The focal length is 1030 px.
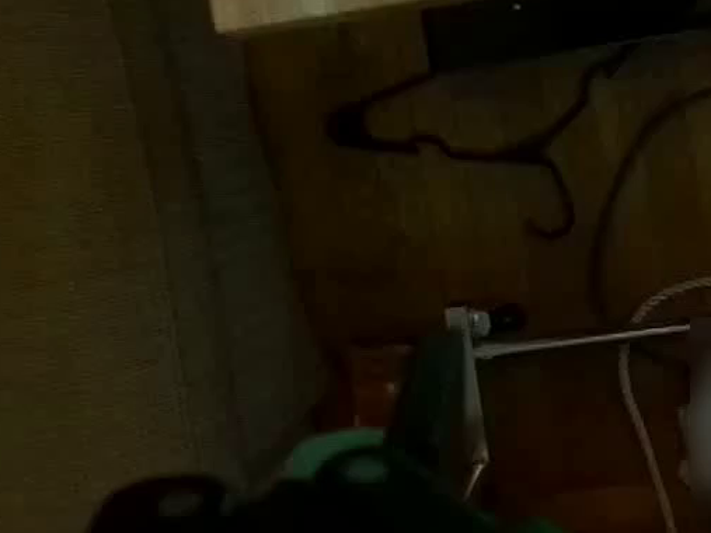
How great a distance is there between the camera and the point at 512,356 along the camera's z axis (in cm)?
125.6

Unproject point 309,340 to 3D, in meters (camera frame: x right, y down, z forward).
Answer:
(-0.053, 0.090, 1.286)

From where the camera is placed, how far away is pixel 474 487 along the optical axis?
49.12 inches

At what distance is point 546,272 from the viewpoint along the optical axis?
124.4 centimetres

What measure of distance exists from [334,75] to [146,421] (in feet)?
1.825

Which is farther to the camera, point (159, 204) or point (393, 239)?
point (393, 239)

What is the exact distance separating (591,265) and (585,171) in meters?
0.114

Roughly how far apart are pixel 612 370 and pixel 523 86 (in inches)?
14.34

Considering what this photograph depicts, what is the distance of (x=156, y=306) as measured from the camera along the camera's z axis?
0.874 m

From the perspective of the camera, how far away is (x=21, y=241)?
33.66 inches

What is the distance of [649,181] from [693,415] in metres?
0.285

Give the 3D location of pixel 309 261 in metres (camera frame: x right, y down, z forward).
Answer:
(-0.054, -0.006, 1.323)

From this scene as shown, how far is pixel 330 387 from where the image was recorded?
1.339m

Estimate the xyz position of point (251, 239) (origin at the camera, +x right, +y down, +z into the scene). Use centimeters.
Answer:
(-10.7, -2.9, 114.8)

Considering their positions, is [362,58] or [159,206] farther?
[362,58]

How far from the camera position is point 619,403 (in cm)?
124.1

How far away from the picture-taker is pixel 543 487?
4.225ft

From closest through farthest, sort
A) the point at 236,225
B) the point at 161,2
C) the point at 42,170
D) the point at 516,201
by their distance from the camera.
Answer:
the point at 42,170 → the point at 161,2 → the point at 236,225 → the point at 516,201

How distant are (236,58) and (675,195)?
52.8 cm

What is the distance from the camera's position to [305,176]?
130.5cm

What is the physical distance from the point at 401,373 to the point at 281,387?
197 mm

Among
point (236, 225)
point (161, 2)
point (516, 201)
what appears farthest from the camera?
point (516, 201)

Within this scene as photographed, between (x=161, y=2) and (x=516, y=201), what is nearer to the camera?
(x=161, y=2)
